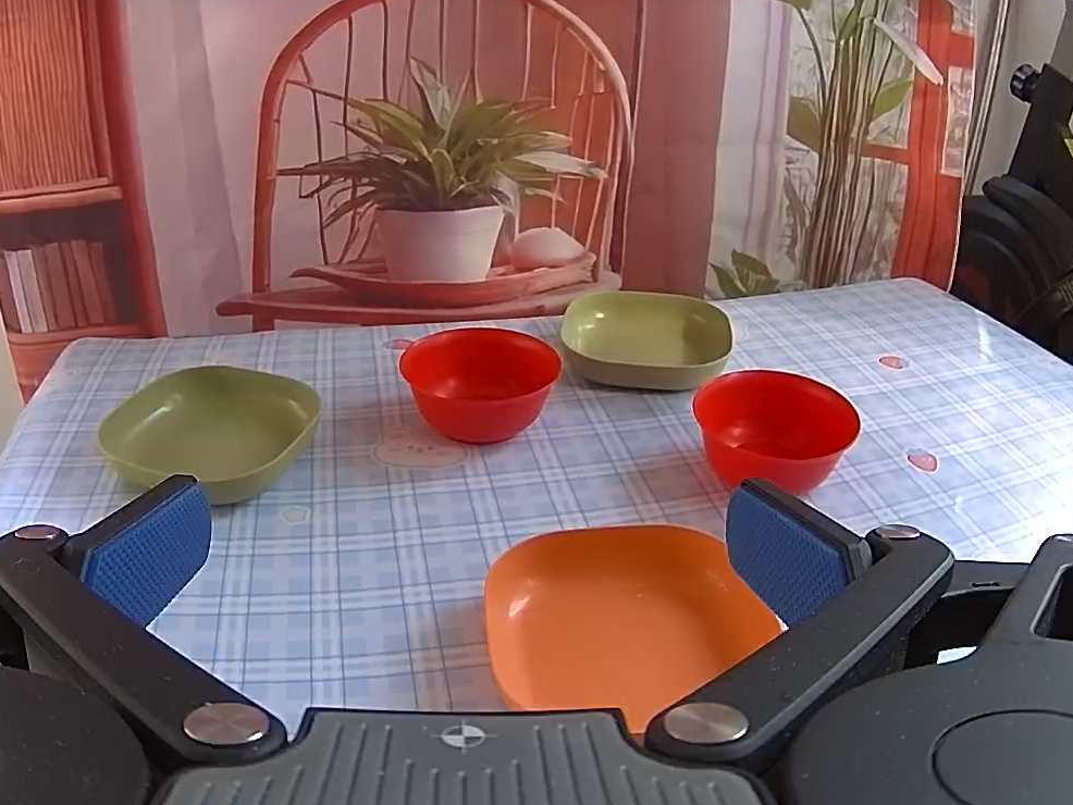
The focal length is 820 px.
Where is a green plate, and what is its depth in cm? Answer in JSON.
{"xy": [621, 337], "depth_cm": 73.6}
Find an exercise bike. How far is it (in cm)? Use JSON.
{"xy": [1038, 249], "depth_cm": 94.2}
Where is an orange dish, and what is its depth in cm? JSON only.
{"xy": [597, 618], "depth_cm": 41.1}
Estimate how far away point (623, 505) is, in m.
0.516
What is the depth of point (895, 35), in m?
0.896
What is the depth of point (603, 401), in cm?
63.9
